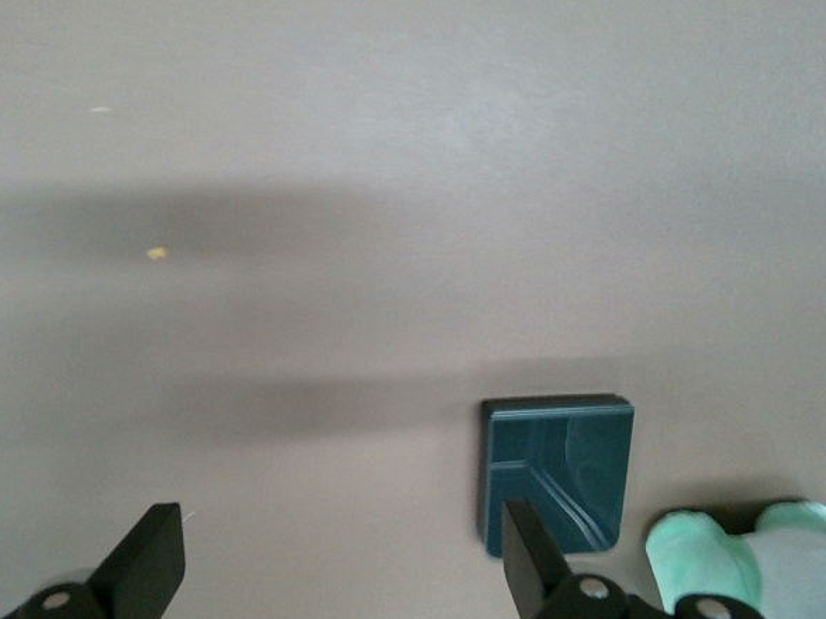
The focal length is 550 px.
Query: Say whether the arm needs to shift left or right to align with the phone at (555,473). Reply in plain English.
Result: Right, as far as I can tell.
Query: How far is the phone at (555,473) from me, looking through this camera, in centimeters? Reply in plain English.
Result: The phone at (555,473) sits about 27 cm away.
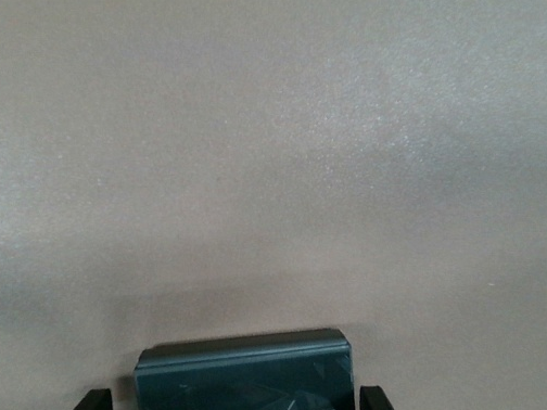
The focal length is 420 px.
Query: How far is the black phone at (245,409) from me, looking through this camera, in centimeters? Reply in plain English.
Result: The black phone at (245,409) sits about 13 cm away.
